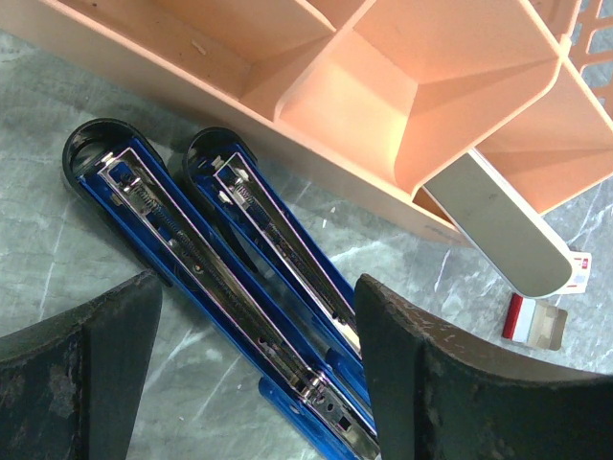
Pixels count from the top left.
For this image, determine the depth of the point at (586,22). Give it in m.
0.237 meters
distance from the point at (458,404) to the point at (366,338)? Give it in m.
0.063 meters
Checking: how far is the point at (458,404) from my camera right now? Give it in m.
0.069 meters
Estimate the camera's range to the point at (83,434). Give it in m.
0.085 meters
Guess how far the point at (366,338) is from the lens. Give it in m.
0.131 meters
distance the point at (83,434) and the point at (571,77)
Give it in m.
0.200 meters
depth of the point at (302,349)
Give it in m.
0.184 meters
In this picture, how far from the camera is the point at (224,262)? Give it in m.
0.158 meters
